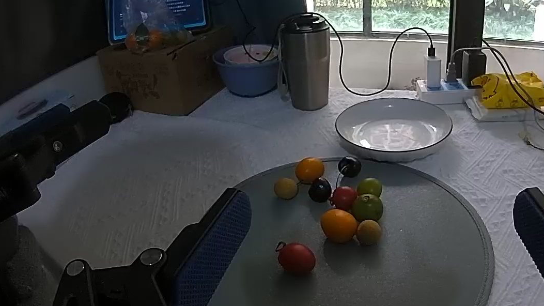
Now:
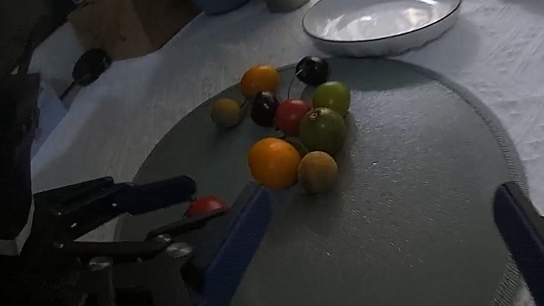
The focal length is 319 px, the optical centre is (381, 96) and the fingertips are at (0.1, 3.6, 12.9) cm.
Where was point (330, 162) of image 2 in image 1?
[378, 227]
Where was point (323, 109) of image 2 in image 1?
[369, 195]
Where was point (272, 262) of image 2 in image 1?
[341, 285]
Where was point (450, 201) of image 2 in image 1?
[449, 254]
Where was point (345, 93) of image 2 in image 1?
[380, 186]
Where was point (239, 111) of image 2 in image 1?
[296, 188]
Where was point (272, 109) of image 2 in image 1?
[326, 190]
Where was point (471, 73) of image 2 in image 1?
[456, 179]
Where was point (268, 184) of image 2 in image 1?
[335, 238]
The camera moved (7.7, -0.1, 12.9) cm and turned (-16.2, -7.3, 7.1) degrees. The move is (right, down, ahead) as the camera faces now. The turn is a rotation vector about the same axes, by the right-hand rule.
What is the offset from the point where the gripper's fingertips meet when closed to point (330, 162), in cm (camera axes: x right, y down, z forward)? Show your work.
In image 1: (378, 227)
Lens distortion: small
Corrected for the turn = (378, 227) rotated by (16.2, 7.3, -7.1) degrees = (428, 128)
Disparity in x = 428 - 330 = 98 px
Pixels from centre = 428 - 381 = 47 px
Depth = (focal length × move right - pixels from centre × move ahead) / disparity = (319 × 7.7 - 47 × 12.9) / 98 = (2456.3 - 606.3) / 98 = 1850 / 98 = 18.9 cm
Right of the camera = (x - centre x) × depth / focal length = (330 - 381) × 18.9 / 319 = -3.0 cm
Down from the camera = (y - centre y) × depth / focal length = (162 - 96) × 18.9 / 319 = 3.9 cm
Offset = (right, down, depth) - fingertips = (-3.0, 3.9, 18.9) - (0.1, 3.6, 12.9) = (-3.1, 0.3, 6.0) cm
Between the fingers? no
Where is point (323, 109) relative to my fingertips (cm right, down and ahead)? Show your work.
In image 1: (369, 195)
Lens distortion: small
Corrected for the turn = (369, 195) rotated by (16.2, 7.3, -7.1) degrees = (416, 100)
Disparity in x = 416 - 323 = 93 px
Pixels from centre = 416 - 381 = 35 px
Depth = (focal length × move right - pixels from centre × move ahead) / disparity = (319 × 7.7 - 35 × 12.9) / 93 = (2456.3 - 451.5) / 93 = 2004.8 / 93 = 21.6 cm
Right of the camera = (x - centre x) × depth / focal length = (323 - 381) × 21.6 / 319 = -3.9 cm
Down from the camera = (y - centre y) × depth / focal length = (109 - 96) × 21.6 / 319 = 0.9 cm
Offset = (right, down, depth) - fingertips = (-3.9, 0.9, 21.6) - (0.1, 3.6, 12.9) = (-4.0, -2.7, 8.7) cm
Between the fingers? no
